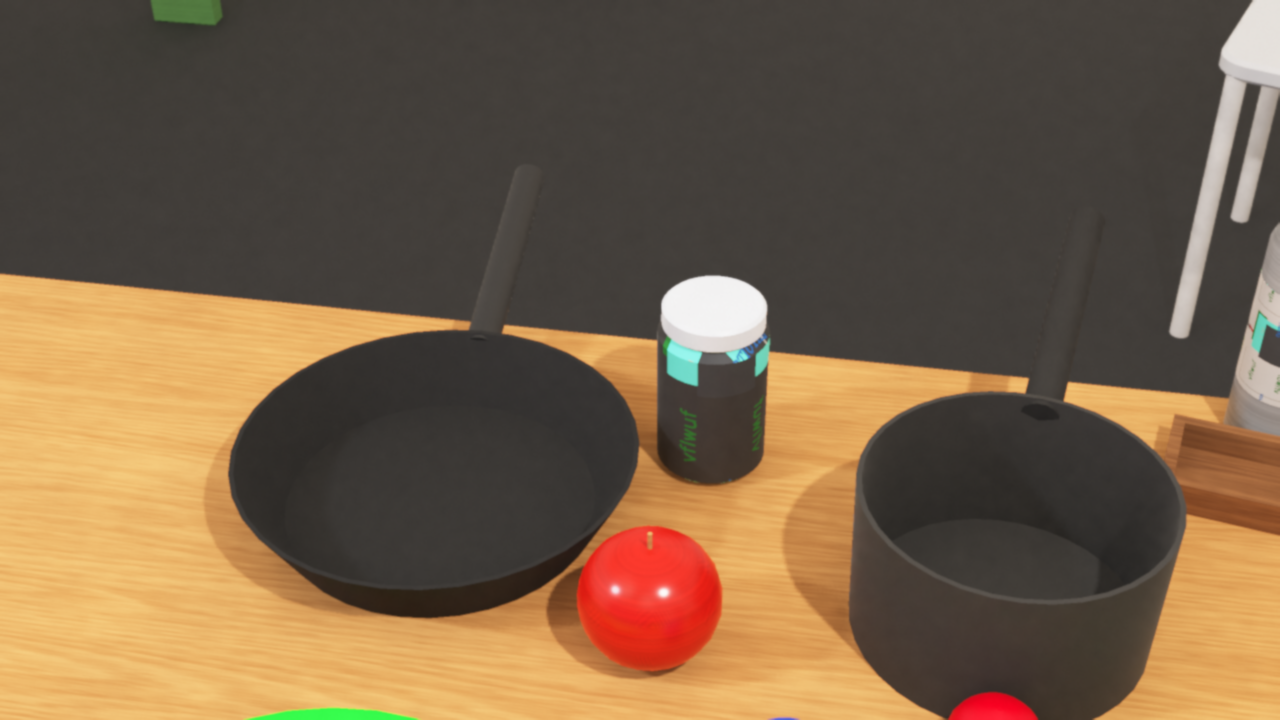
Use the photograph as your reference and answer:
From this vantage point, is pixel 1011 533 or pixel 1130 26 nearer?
pixel 1011 533

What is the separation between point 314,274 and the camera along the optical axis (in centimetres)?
270.4

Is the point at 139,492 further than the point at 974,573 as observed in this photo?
Yes

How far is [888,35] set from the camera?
11.156 ft

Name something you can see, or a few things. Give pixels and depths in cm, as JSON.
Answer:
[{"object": "pot", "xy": [1016, 534], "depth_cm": 99.1}, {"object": "pan", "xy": [439, 457], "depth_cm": 105.0}]

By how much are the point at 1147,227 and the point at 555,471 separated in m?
2.003

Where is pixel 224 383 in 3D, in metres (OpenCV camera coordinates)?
(-0.275, 0.016, 1.119)

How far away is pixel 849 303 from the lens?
8.630 feet

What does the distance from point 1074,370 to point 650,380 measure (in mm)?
1506

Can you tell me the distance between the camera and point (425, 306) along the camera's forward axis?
103.51 inches

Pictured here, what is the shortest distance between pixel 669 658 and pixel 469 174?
215.7cm

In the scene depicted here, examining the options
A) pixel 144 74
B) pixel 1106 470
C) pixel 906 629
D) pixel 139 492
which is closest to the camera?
pixel 906 629

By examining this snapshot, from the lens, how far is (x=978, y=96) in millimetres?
3186

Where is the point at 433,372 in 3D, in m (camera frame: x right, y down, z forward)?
(-0.133, 0.008, 1.090)

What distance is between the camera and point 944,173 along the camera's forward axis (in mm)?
2954

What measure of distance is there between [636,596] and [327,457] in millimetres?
273

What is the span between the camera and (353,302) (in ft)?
8.658

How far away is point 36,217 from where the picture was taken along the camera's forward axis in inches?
112.15
